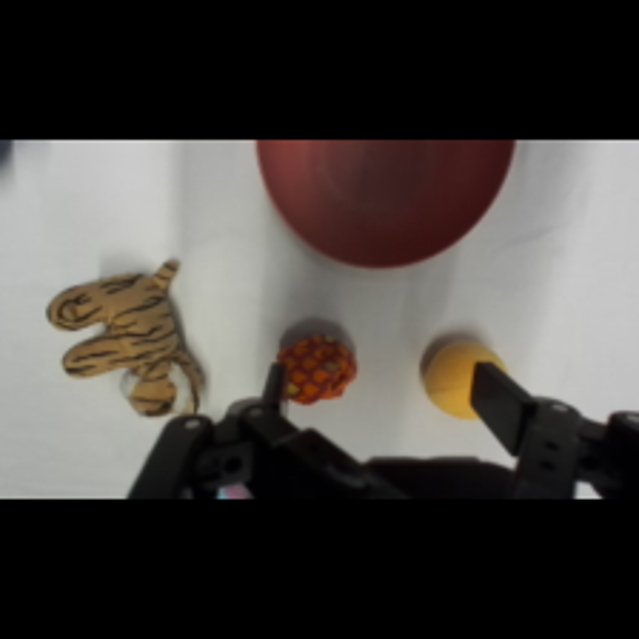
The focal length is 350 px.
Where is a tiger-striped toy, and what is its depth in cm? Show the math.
Location: (126, 338)
Endpoints: (109, 278), (141, 411)
Apparent span = √((141 − 109)² + (411 − 278)²) = 137 px
Actual span ≈ 11.3 cm
Depth = focal length × actual span ÷ apparent span = 350 × 11.3 ÷ 137 = 28.9 cm
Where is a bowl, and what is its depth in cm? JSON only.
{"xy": [386, 201], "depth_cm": 29.7}
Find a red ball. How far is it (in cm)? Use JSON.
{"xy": [315, 363], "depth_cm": 28.9}
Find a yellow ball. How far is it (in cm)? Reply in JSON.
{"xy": [455, 375], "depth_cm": 29.1}
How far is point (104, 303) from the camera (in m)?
0.261
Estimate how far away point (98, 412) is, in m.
0.352
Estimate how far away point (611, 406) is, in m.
0.348
